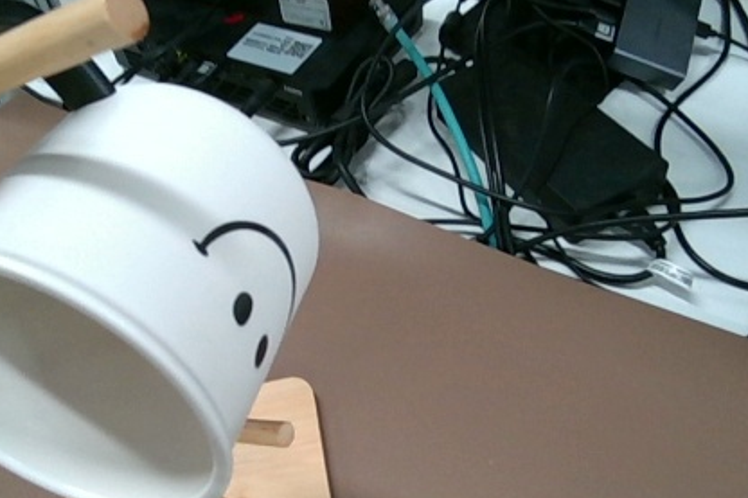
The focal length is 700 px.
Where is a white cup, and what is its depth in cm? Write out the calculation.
Pixel: (87, 340)
Endpoints: (12, 469), (165, 85)
Apparent span = sqrt((165 - 12)^2 + (469 - 85)^2) = 413 px
True span ≈ 11.7 cm
Depth = focal length * true span / apparent span = 700 * 11.7 / 413 = 19.8 cm
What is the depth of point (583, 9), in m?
0.57
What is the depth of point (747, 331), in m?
0.45
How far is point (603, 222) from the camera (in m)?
0.47
